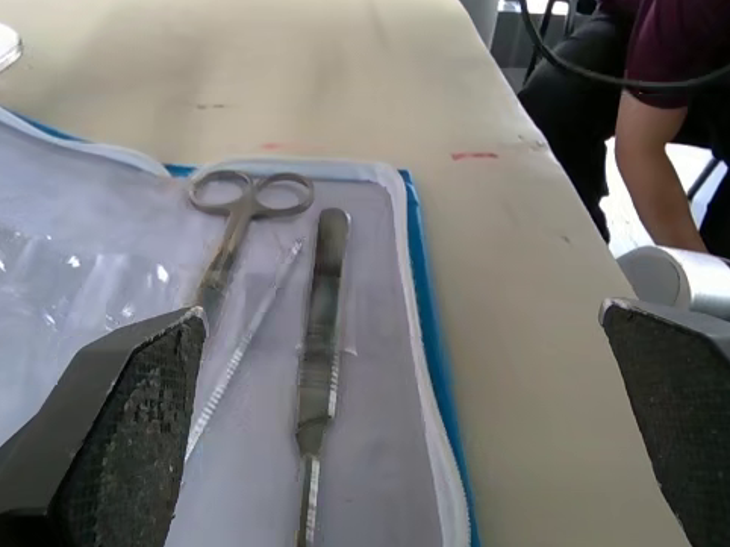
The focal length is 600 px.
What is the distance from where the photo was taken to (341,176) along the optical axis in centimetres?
21.9

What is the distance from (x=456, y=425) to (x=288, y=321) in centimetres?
5.2

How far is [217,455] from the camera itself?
0.128 m

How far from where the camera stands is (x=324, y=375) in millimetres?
148

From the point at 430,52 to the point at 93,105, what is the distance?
0.615 feet

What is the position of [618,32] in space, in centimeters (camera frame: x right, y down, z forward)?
(36.9, -35.1, 86.4)

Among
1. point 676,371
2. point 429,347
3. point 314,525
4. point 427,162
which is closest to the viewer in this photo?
point 676,371

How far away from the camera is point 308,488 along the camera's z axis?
0.125 metres

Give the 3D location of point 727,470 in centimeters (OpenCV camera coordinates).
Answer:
(4.3, 2.3, 7.1)

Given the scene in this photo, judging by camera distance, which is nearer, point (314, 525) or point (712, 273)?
point (314, 525)

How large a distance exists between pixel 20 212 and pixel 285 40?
0.691ft

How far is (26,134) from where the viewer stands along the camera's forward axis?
20.4cm

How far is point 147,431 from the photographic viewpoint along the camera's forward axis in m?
0.074

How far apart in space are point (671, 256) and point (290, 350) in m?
0.317

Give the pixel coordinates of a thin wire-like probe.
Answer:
[243,347]

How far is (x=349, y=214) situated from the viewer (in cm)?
20.1

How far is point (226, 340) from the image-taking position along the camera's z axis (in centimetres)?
15.4

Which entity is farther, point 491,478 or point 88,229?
point 88,229
